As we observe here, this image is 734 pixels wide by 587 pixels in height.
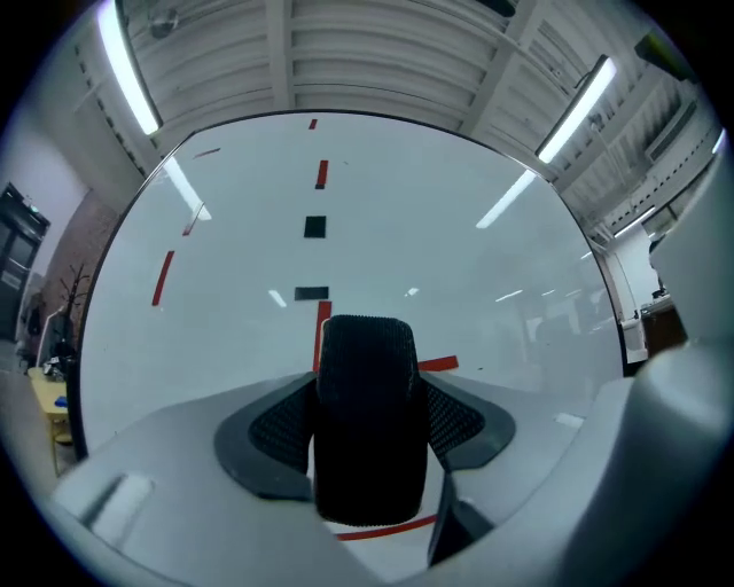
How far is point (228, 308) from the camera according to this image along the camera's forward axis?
12.2 centimetres

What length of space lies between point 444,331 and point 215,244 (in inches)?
9.34

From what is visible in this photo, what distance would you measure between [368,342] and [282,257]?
0.111 metres

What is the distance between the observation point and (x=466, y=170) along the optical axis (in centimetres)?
26.1

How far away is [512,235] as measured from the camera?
0.695 feet

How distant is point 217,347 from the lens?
109 mm

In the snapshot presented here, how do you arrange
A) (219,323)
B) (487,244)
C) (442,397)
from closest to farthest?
(442,397) < (219,323) < (487,244)

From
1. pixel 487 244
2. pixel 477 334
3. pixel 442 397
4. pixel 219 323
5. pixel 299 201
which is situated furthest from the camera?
pixel 487 244

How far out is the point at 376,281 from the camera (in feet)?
0.492

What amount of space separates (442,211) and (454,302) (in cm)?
12.1

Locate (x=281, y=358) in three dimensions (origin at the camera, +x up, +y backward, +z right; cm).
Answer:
(-4.9, -11.6, -6.4)

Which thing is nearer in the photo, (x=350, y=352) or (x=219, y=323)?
(x=350, y=352)

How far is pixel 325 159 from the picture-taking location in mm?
207

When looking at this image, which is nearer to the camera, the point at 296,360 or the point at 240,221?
the point at 296,360

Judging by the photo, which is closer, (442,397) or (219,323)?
(442,397)

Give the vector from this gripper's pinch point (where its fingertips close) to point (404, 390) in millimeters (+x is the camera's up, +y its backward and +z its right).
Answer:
(1, 26, 12)

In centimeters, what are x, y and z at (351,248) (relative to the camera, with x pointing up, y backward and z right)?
(4.1, -15.9, -1.5)

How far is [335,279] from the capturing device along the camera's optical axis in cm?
14.5

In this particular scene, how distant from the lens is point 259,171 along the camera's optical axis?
0.184 meters

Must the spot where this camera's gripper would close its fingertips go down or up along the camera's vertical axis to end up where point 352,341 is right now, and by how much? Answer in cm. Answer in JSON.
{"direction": "up", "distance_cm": 2.7}

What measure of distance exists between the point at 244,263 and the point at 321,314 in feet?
0.289

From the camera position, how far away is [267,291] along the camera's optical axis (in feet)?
0.434

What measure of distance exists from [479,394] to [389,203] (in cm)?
19.8

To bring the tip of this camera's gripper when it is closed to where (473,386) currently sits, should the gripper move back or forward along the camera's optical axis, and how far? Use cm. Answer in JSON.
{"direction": "back", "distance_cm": 3.3}

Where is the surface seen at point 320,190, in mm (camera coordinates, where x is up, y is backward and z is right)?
(119, -182, -55)

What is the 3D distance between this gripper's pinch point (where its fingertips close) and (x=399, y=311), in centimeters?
5.4
